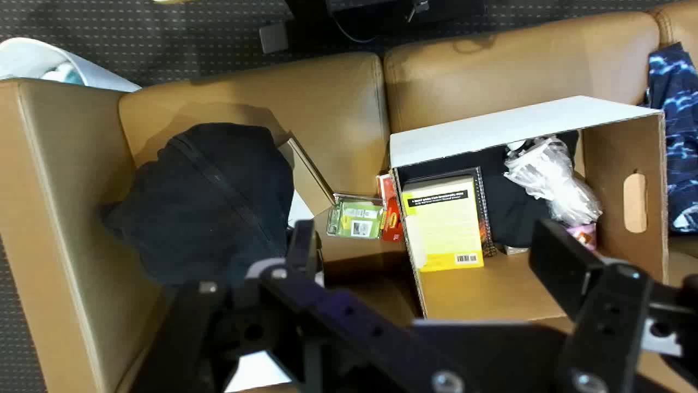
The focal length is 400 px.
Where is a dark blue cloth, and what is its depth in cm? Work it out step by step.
Position in the image: (679, 138)
Edge pixels: (668, 45), (668, 227)
Apparent span = 227 - 45 = 182 px
Actual span ≈ 39.2 cm
Distance from the camera = focal length * actual span / apparent span = 400 * 39.2 / 182 = 86.2 cm
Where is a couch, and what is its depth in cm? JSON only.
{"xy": [518, 60], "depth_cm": 81.3}
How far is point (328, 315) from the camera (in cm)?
9.1
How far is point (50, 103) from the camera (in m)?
0.671
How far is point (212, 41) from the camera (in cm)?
112.2
